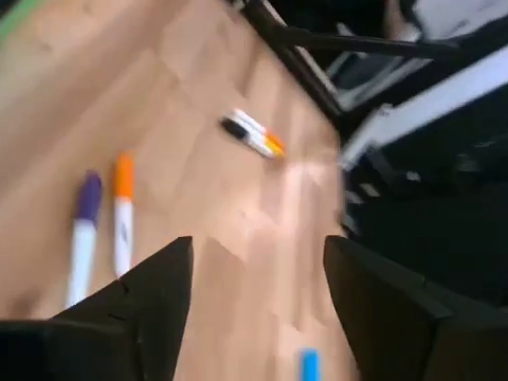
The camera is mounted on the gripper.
the purple-capped marker at [84, 241] lateral offset (centimetres; use signs: + is right):
-9.5
the orange-capped white marker at [124, 170] range from camera (centimetres):
24.0
the orange-capped white marker at [124, 170] left-right relation to gripper:
left
